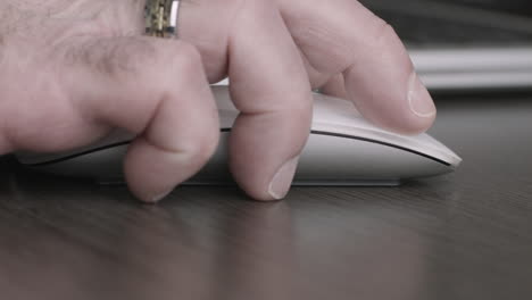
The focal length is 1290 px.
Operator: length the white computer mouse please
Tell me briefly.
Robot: Roughly 11.0 cm at its longest.
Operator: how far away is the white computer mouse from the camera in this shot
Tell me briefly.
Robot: Roughly 32.4 cm from the viewpoint.
